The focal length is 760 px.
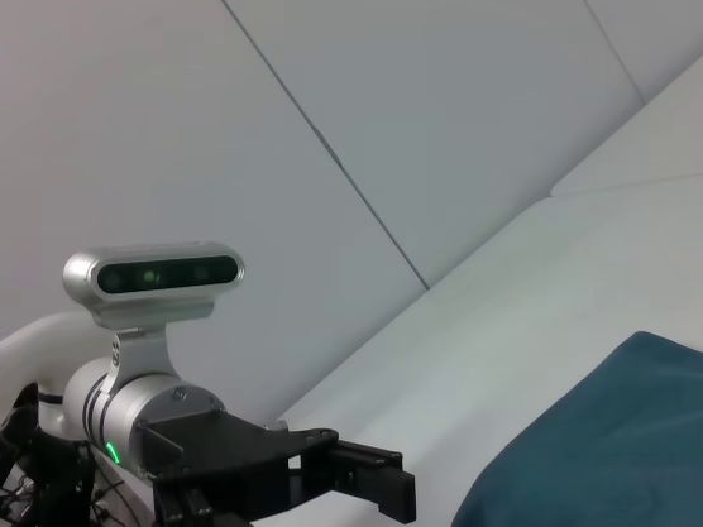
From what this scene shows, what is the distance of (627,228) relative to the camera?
0.69 m

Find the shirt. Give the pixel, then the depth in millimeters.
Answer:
[631,456], 393 millimeters

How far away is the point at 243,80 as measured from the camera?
897 mm

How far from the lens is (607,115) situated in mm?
1028

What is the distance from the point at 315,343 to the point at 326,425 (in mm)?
176

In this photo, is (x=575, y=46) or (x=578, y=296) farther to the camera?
(x=575, y=46)

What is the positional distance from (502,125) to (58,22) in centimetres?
53.5

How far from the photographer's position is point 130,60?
2.801ft

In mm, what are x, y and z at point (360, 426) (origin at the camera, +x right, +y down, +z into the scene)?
(9, 152, 712)

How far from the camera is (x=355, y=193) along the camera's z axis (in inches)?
37.30

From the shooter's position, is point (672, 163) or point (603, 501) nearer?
point (603, 501)

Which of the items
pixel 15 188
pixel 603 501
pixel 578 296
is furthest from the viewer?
pixel 15 188

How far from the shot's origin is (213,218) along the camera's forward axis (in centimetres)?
89.6

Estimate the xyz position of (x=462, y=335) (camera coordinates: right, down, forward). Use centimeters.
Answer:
(10.8, 7.0, 74.3)

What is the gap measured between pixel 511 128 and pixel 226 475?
73.5 cm

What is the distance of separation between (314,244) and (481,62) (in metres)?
0.32

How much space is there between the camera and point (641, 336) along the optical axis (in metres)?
0.49

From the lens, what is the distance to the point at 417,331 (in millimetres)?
849
